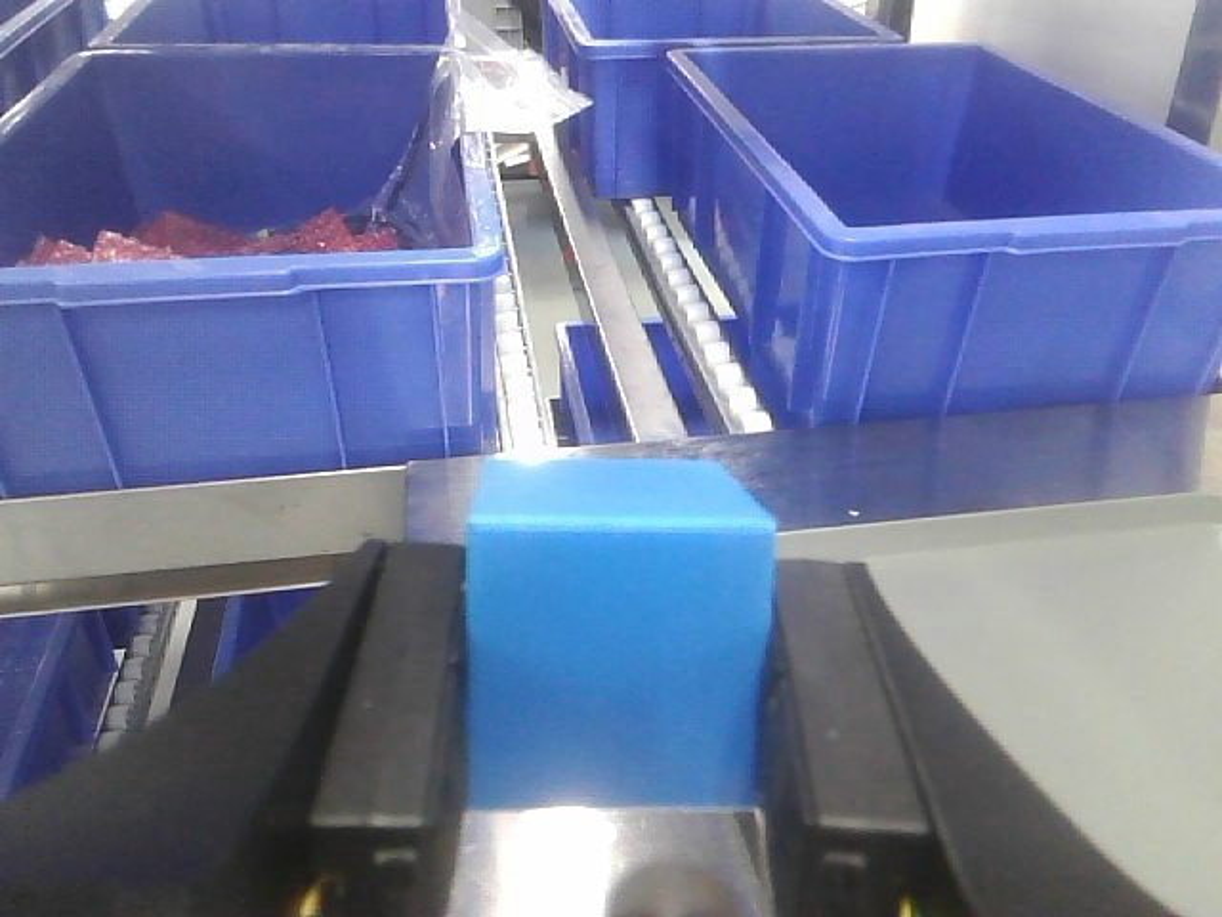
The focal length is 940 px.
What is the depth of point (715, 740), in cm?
10.8
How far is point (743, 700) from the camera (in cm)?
10.6
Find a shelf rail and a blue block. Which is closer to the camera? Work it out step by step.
Shelf rail: at (189, 522), depth: about 59.9 cm
Blue block: at (615, 640), depth: about 10.2 cm
Compare the depths: 10.2 < 59.9
Answer: blue block
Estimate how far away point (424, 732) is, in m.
0.09
